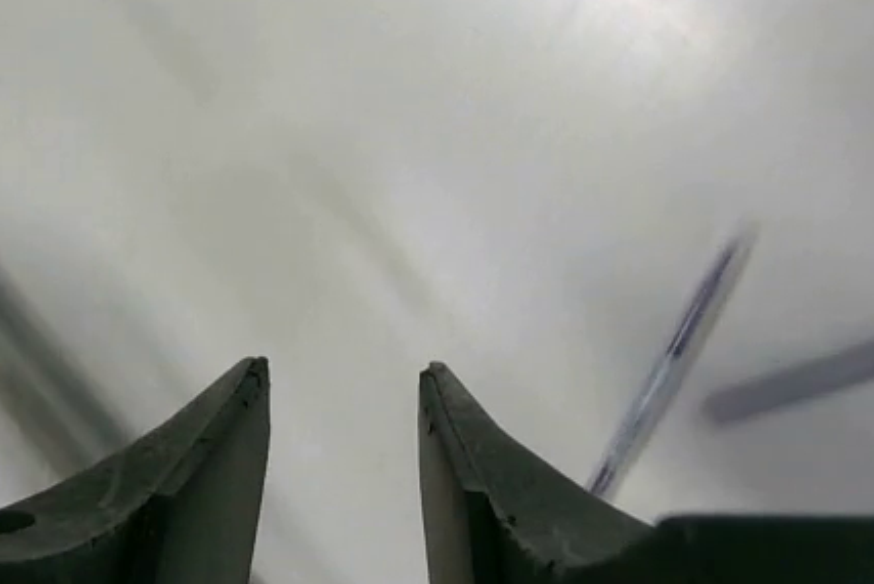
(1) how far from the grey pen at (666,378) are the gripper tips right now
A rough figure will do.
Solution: The grey pen at (666,378) is located 189 mm from the end effector's fingertips.
